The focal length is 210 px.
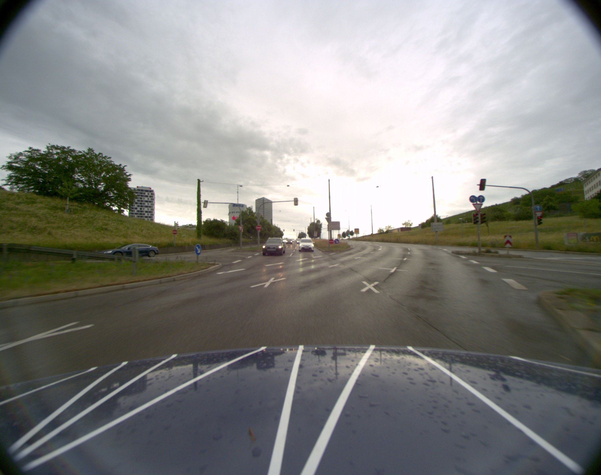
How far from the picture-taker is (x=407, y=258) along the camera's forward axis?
1715 cm

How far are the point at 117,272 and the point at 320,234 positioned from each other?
68543mm

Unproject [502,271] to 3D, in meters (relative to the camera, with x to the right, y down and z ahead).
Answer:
(9.54, 1.48, 10.03)

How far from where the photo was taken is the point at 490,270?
33.3ft

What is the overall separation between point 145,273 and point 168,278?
1681 millimetres

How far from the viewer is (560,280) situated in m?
7.68

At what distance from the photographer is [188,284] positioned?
8.06m

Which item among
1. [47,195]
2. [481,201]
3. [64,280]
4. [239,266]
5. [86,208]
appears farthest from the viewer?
[47,195]

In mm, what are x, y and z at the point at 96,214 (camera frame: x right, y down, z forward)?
(-26872, -3278, 27636)

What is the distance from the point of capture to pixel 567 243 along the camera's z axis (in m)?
18.7

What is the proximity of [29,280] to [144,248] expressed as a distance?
1369 cm

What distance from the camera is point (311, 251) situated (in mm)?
26378

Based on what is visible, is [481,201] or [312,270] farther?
[481,201]

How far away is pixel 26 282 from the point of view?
674 cm

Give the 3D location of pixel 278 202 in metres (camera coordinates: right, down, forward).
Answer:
(-2.86, -4.67, 26.31)

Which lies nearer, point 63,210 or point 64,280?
point 64,280

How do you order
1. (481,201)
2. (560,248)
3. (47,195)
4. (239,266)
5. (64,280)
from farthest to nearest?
(47,195) → (560,248) → (481,201) → (239,266) → (64,280)

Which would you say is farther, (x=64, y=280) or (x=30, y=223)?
(x=30, y=223)

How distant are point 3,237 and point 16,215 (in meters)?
6.60

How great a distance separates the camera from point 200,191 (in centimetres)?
3536

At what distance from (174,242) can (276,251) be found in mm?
15734

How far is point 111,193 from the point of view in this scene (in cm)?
3409

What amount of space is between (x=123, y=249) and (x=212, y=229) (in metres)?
22.7
